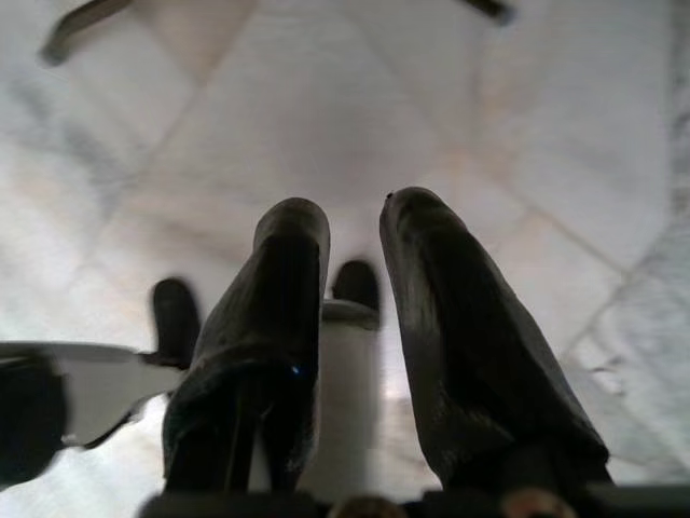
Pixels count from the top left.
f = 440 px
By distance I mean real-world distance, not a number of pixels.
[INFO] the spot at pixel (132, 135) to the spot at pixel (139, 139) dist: 0.5 in
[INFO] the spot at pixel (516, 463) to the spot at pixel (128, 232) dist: 26.1 in
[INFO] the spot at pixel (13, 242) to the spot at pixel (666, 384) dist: 38.6 in
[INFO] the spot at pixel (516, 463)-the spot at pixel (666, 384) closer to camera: the spot at pixel (516, 463)
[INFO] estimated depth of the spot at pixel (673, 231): 23.6 in
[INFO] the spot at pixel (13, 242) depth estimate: 25.7 in
